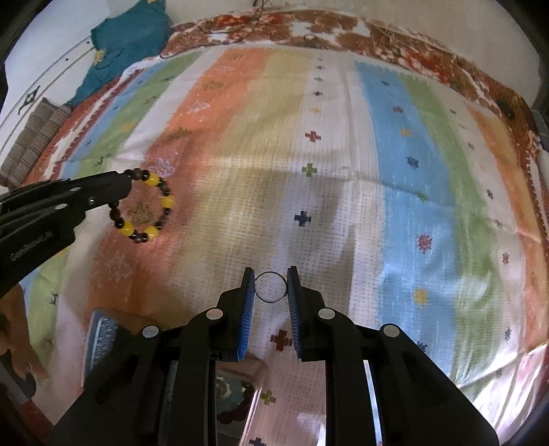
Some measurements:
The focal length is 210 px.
Kindly provide the distance between the surface at (369, 101) and the surface at (353, 330). Answer in centimeters. Round it. Leave out the unit.
Answer: 35
Looking at this photo, what's the depth of the surface at (125, 143) (centimeters)? Round it. Leave out the unit.
Answer: 27
How far does the surface at (95, 212) lie from the point of view of this shot (centimeters)? Round it. Leave out the unit.
Answer: 22
closer one? the surface at (110, 267) / the surface at (369, 101)
Answer: surface at (110, 267)
Report the depth value at the surface at (353, 330). Answer in centimeters. Round it. Leave out the unit.
Answer: 7
Depth to the surface at (269, 147), please. Answer in centimeters. Round it. Leave out the unit.
Answer: 24
